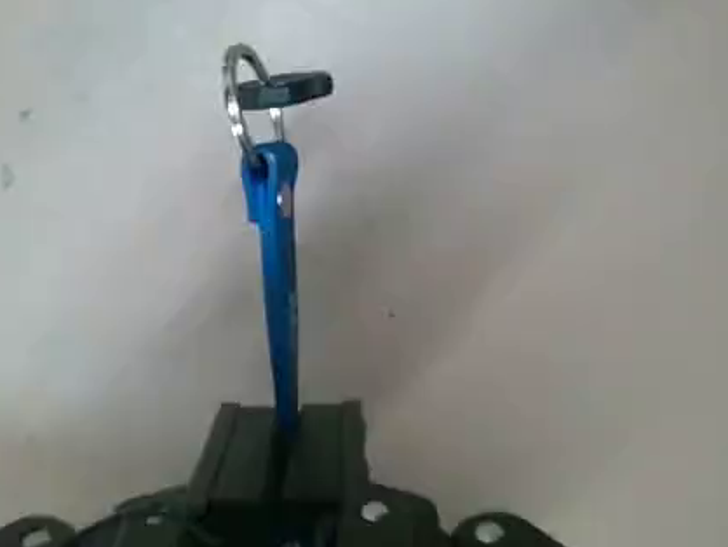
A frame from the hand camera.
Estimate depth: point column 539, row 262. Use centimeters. 37.8 centimeters
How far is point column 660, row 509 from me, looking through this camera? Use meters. 0.429 meters
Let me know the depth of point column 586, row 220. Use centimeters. 37.3 centimeters
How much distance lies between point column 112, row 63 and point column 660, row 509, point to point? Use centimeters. 40.9 centimeters
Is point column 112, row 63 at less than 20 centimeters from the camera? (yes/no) no
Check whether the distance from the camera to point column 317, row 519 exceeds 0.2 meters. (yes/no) no
